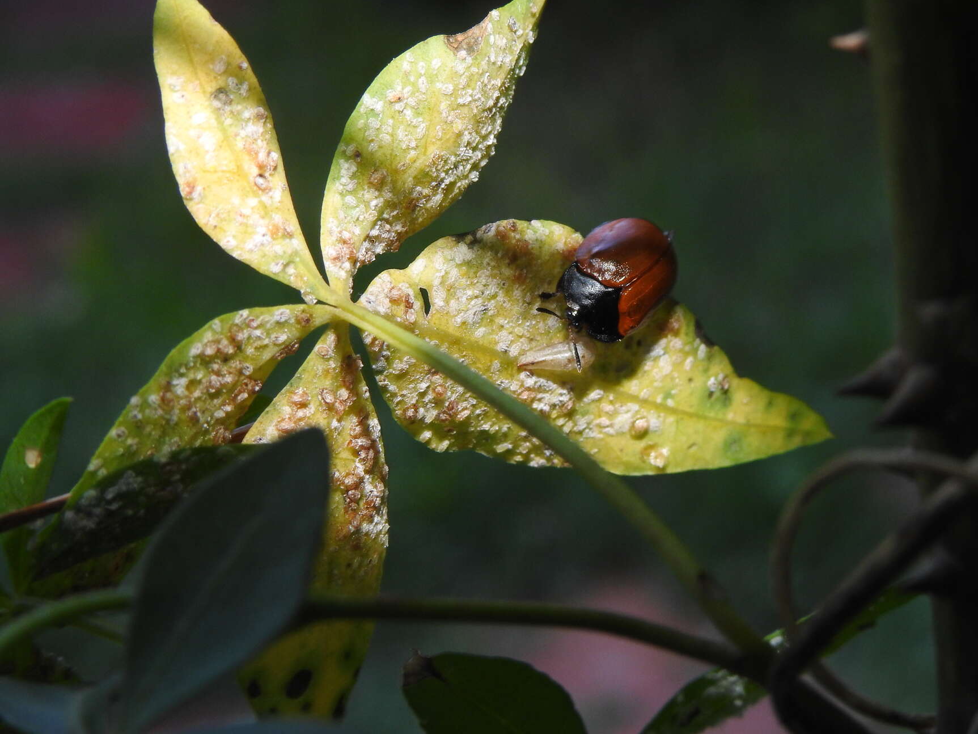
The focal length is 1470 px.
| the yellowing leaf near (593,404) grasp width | 2.3 centimetres |
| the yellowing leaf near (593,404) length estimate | 4.7 centimetres |
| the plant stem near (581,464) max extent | 5.0 centimetres |
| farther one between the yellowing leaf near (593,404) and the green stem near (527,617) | the yellowing leaf |
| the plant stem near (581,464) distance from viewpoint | 12.9 centimetres |
